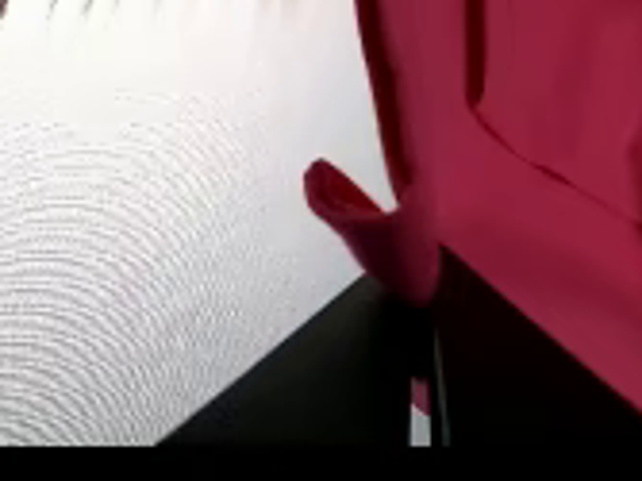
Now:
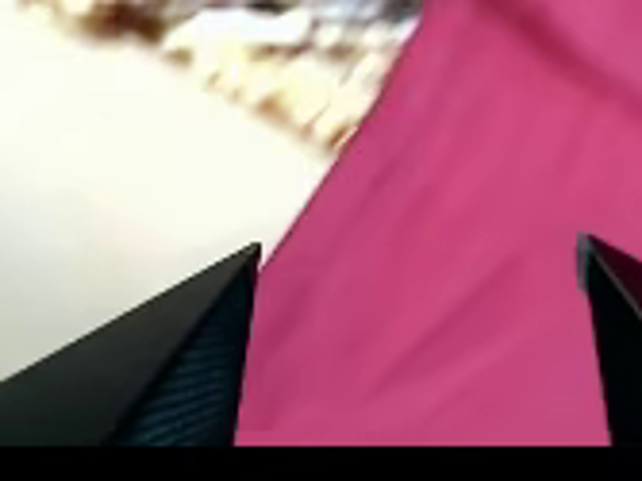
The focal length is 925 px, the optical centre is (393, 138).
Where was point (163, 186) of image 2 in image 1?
out of view
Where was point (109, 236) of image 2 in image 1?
out of view
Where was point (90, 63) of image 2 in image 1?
out of view
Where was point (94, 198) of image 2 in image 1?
out of view
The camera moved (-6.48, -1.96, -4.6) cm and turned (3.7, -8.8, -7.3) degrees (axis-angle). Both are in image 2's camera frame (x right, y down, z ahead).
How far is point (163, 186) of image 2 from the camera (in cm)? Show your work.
In image 1: out of view, so can't triangulate
Depth by eye: about 24.2 cm
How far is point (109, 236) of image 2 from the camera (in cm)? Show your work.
In image 1: out of view, so can't triangulate
Depth by eye: about 24.2 cm
